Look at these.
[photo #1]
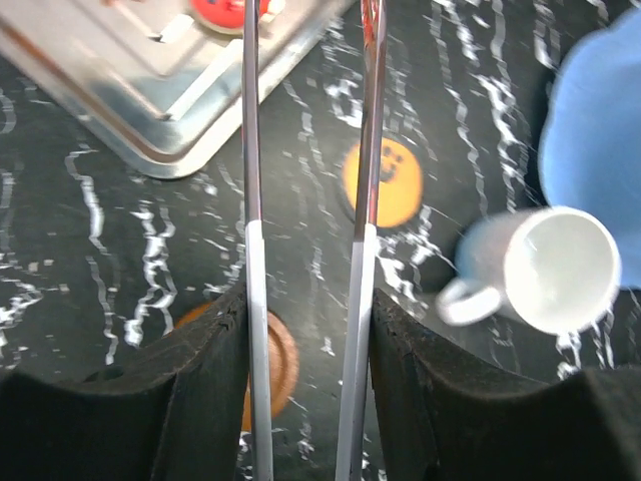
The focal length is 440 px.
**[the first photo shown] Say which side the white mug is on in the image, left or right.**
right

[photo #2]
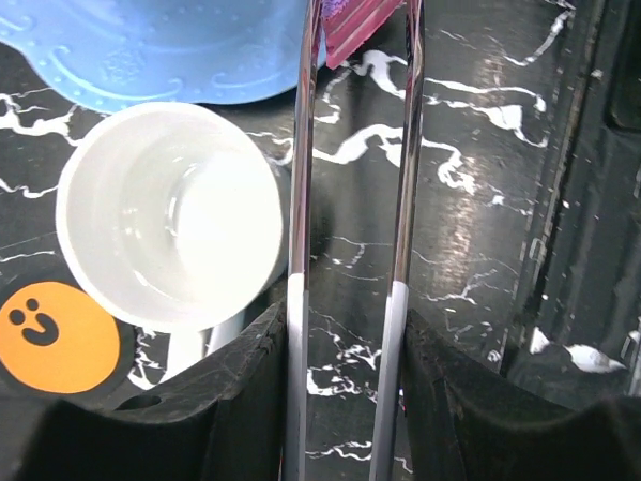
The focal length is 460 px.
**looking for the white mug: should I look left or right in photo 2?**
left

